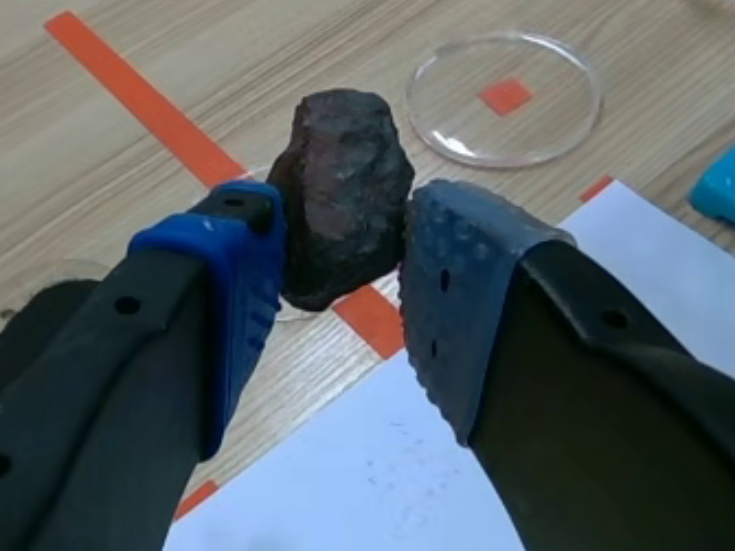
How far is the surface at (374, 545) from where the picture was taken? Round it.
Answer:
30 centimeters
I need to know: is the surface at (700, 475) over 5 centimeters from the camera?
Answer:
yes
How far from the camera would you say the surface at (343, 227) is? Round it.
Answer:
14 centimeters
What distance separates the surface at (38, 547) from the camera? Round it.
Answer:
7 centimeters
